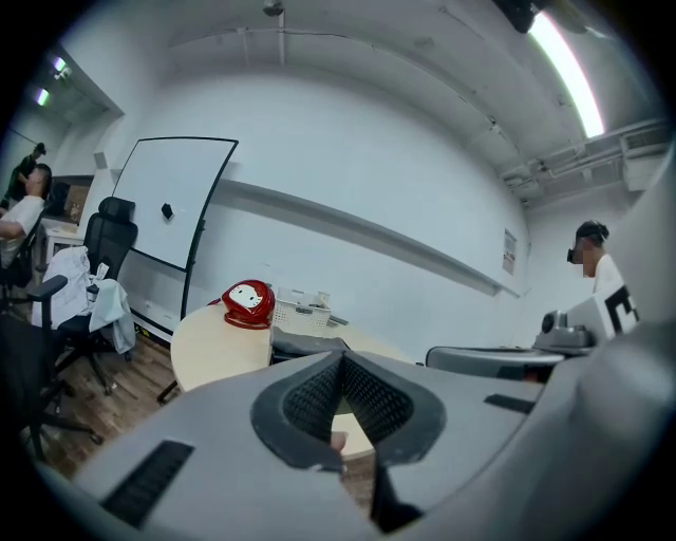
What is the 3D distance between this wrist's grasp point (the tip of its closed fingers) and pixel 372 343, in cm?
76.3

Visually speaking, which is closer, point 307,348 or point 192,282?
point 307,348

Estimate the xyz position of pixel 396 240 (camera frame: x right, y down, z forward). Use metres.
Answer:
(0.468, -0.243, 1.247)

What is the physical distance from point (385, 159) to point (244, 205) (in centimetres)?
114.9

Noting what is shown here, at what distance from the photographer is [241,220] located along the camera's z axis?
1.04 meters

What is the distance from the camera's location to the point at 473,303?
4.794ft

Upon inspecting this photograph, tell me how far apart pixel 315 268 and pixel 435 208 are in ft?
3.69

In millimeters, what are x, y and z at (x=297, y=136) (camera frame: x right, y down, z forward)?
(-314, -1000, 969)

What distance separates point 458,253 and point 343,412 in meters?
1.52

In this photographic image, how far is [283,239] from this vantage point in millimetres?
1098

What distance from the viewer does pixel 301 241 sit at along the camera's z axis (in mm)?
1122

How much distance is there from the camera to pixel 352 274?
1.19 meters

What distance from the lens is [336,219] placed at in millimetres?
1165

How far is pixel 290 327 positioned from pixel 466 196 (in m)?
1.91

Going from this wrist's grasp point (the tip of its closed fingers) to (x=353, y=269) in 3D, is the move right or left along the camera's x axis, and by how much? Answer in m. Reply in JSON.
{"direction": "right", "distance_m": 0.098}

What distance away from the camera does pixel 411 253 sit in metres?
1.29

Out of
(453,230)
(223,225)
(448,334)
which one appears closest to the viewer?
(223,225)

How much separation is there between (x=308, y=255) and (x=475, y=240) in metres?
1.61

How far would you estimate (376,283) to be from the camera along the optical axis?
48.40 inches

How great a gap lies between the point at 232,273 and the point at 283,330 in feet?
2.37

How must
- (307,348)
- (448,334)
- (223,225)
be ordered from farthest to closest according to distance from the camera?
(448,334) > (223,225) > (307,348)

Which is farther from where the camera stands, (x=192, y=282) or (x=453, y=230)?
(x=453, y=230)

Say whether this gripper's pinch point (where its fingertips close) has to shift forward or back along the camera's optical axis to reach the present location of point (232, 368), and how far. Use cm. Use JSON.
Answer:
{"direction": "forward", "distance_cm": 20.8}

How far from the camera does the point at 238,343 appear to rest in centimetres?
43.1

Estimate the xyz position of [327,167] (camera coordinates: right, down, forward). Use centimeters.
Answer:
(-8.0, -73.0, 101.6)

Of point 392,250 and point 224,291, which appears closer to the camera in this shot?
point 224,291

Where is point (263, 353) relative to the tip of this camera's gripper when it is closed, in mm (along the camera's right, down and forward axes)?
(-243, 206, 325)
